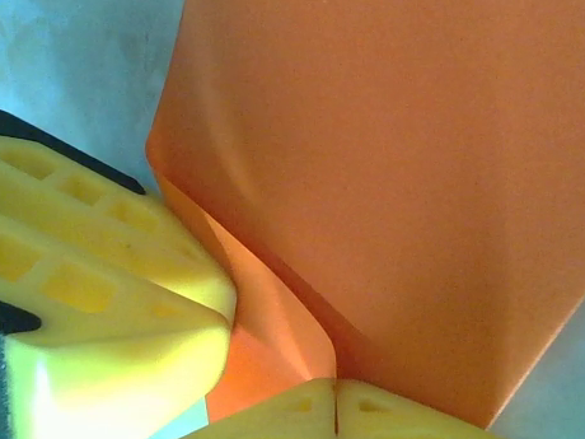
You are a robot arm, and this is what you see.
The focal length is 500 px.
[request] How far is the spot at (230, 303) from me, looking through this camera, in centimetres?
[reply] 11.0 cm
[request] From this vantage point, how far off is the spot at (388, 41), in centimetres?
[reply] 7.8 cm
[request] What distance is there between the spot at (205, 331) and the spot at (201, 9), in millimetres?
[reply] 67 mm
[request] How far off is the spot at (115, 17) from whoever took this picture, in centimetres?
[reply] 13.2 cm
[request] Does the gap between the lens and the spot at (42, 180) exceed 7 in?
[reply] No
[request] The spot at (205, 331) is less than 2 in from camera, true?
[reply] No
